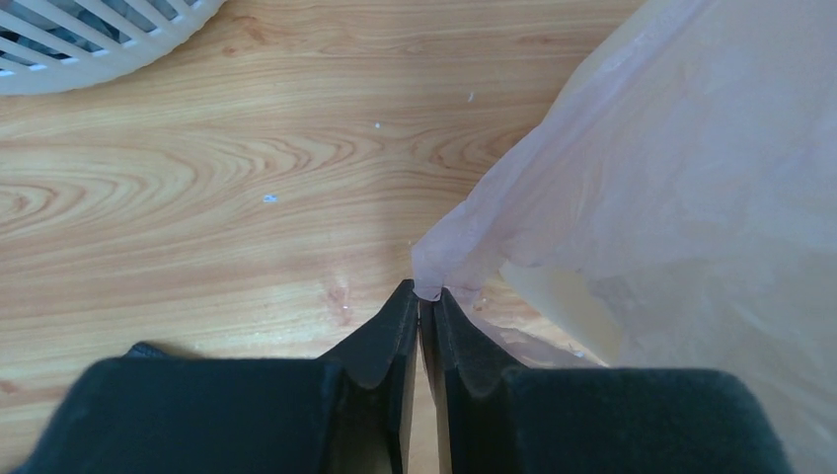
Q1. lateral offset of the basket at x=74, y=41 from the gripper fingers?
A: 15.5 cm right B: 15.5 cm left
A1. B

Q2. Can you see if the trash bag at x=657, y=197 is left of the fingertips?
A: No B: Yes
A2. A

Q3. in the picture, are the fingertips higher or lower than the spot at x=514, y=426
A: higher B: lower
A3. A

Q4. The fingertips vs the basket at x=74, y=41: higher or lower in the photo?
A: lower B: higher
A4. A

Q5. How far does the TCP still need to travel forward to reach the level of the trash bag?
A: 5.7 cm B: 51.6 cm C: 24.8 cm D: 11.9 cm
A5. D

